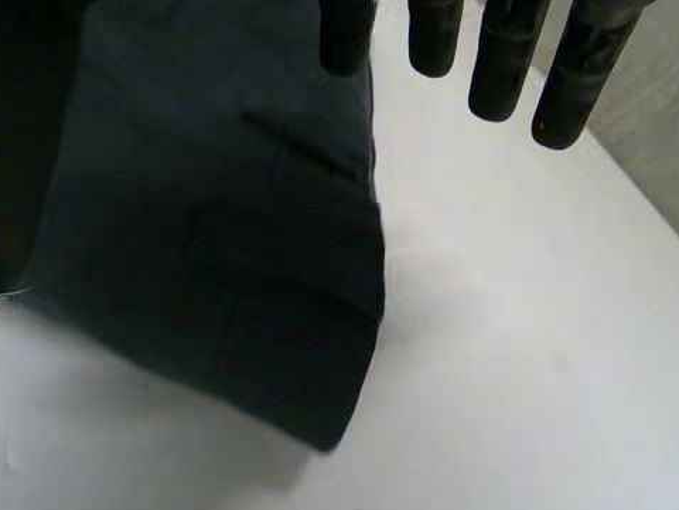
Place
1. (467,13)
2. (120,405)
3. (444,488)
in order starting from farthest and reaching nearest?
(467,13), (444,488), (120,405)

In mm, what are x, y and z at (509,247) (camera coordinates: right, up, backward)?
(111, 5, -367)

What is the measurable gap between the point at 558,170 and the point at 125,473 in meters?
0.440

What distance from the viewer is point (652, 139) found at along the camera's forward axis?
0.591m

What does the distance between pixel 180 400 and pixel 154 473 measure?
2.6cm

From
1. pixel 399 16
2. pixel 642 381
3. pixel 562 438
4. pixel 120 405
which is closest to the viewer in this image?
pixel 120 405

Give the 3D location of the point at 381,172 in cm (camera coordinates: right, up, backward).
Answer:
(2.5, 5.0, -33.9)

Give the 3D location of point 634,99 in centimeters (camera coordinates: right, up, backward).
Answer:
(31.3, 16.4, -59.9)

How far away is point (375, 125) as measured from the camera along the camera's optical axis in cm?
36.9

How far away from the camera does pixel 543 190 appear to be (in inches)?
17.80

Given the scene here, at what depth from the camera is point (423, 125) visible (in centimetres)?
40.7

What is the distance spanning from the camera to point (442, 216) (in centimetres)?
34.6

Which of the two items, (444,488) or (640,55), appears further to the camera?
(640,55)

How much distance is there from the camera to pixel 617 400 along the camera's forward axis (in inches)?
12.93

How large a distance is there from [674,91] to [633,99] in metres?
0.039

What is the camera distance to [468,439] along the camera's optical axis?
0.248 metres

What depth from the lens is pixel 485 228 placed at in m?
0.364

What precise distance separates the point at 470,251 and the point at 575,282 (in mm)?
98

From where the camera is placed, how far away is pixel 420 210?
337 millimetres

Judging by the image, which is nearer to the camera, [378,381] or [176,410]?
[176,410]

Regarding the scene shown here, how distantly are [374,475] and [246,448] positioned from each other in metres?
0.053
